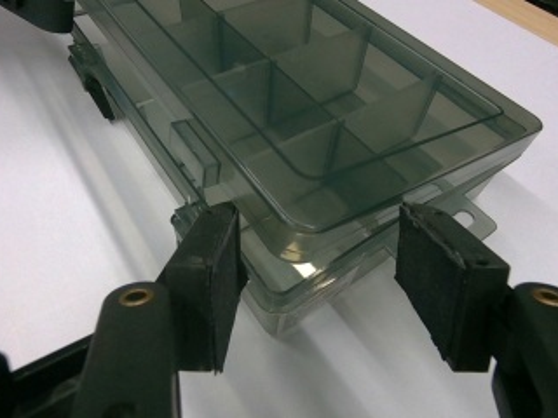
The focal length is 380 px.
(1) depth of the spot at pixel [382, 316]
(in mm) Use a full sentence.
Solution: Along the camera's viewing axis, the spot at pixel [382, 316] is 146 mm out.
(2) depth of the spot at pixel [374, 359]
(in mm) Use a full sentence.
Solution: Along the camera's viewing axis, the spot at pixel [374, 359] is 137 mm out.
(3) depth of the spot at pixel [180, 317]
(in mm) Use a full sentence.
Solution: Along the camera's viewing axis, the spot at pixel [180, 317] is 72 mm out.
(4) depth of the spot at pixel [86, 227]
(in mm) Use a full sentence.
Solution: Along the camera's viewing axis, the spot at pixel [86, 227] is 164 mm out.
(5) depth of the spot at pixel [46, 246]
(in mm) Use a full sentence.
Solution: Along the camera's viewing axis, the spot at pixel [46, 246] is 158 mm out.
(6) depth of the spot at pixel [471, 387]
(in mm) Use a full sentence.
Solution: Along the camera's viewing axis, the spot at pixel [471, 387] is 132 mm out.
